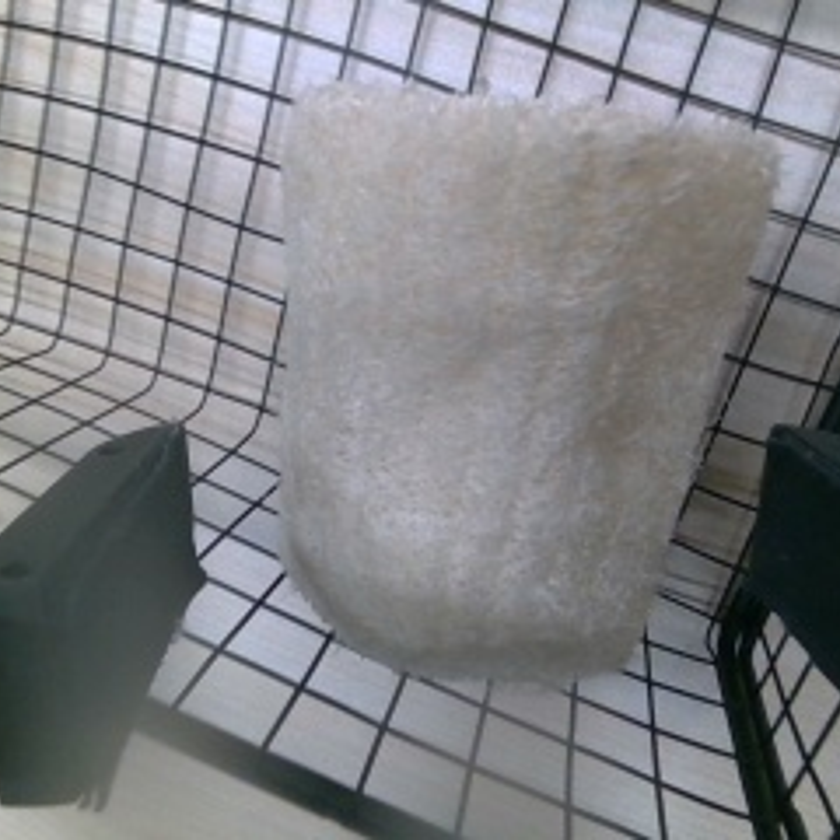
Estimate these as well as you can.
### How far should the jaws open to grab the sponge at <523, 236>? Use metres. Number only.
0.056

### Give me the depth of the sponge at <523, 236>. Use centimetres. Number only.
8.2

